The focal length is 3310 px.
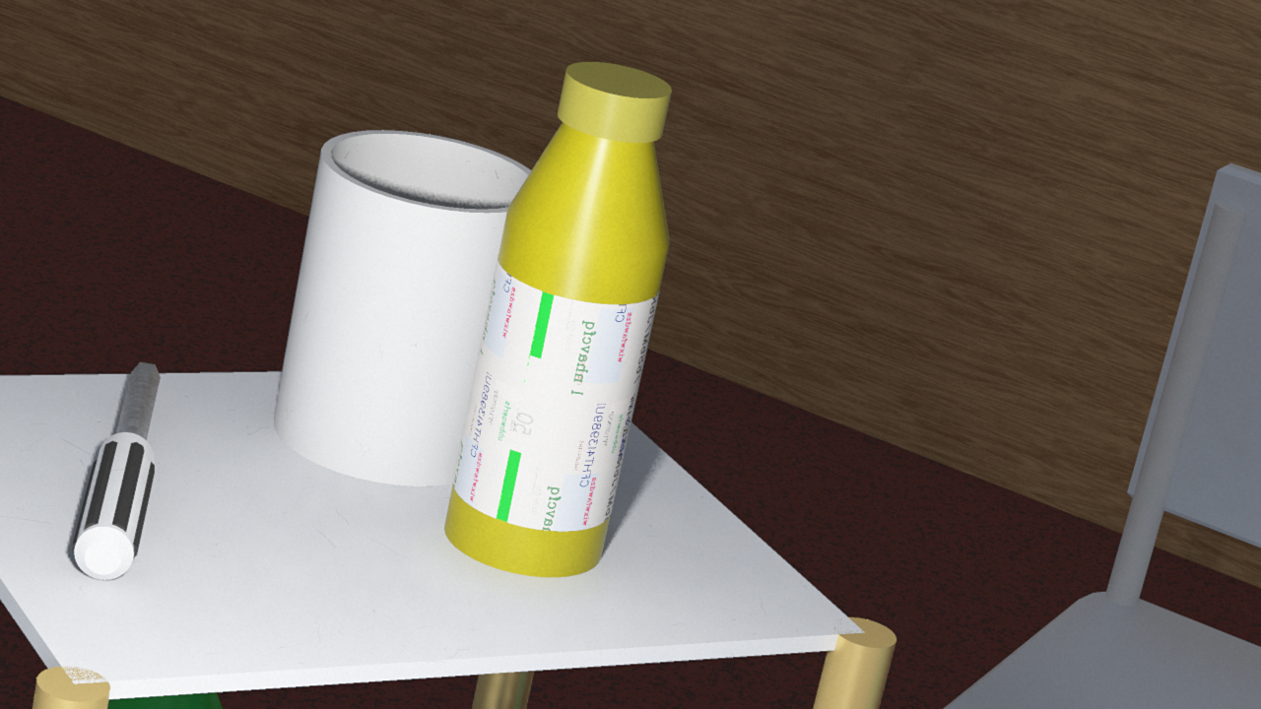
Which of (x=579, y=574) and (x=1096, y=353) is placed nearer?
(x=579, y=574)

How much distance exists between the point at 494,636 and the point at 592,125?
143 millimetres

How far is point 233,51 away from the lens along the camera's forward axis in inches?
184.04

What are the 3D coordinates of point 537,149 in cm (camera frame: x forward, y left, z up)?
(447.3, 12.6, 27.7)

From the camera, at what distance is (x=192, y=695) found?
140.3 centimetres

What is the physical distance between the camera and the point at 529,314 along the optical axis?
0.93 meters

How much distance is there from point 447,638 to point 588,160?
0.451 feet

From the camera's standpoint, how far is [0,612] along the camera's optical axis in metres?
3.39

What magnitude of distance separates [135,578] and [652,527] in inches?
6.85

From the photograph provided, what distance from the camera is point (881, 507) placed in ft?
13.49

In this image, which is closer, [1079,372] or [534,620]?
[534,620]

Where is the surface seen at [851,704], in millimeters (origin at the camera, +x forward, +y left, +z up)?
(961, -64, -102)

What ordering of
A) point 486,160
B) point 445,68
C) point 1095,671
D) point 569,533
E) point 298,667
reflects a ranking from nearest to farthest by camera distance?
1. point 298,667
2. point 569,533
3. point 486,160
4. point 1095,671
5. point 445,68

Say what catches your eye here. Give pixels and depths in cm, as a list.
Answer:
- mug [392,303]: 97.2 cm
- bottle [565,333]: 92.5 cm

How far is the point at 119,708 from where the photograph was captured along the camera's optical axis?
1.41 meters

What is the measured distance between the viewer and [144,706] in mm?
1399

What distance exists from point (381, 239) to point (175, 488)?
3.69 inches

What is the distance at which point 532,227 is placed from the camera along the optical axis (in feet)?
3.02
